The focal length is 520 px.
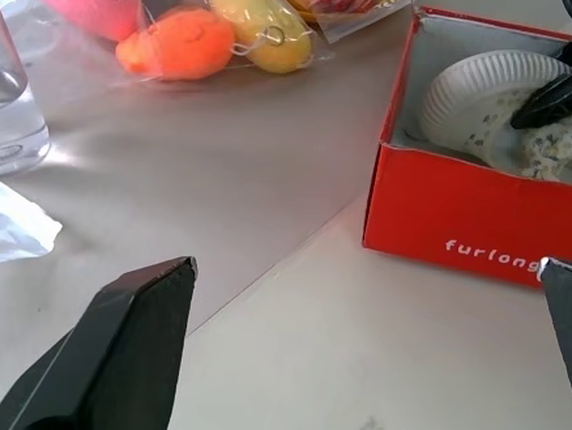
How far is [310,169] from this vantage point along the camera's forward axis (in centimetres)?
34.6

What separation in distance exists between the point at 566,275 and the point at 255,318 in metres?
0.201

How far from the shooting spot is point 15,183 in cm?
33.6

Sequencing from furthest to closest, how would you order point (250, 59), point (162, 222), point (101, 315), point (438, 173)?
point (250, 59), point (162, 222), point (438, 173), point (101, 315)

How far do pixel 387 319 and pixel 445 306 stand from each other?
0.111 ft

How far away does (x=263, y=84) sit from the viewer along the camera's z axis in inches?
15.90

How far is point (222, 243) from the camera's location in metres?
0.306

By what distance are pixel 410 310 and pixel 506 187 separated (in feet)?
0.269

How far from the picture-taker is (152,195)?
0.330 m

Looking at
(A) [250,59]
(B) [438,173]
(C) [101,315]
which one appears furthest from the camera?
(A) [250,59]

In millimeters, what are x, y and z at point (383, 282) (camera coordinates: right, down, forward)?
(55, 38, 286)

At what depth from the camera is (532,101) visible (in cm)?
31.8

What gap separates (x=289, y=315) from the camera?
0.274 meters

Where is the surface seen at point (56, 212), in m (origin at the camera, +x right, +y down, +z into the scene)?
(-0.136, -0.001, 0.320)

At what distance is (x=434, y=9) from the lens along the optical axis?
0.352 meters

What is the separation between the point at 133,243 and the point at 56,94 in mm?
151

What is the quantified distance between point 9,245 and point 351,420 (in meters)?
0.204

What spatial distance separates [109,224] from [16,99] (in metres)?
0.083

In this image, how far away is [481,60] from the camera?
0.326m

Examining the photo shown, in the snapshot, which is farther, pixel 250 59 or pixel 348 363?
pixel 250 59

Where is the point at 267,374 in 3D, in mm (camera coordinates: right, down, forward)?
(-9, 79, 252)

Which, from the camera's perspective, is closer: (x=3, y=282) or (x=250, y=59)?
(x=3, y=282)

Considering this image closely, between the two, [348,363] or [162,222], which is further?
[162,222]
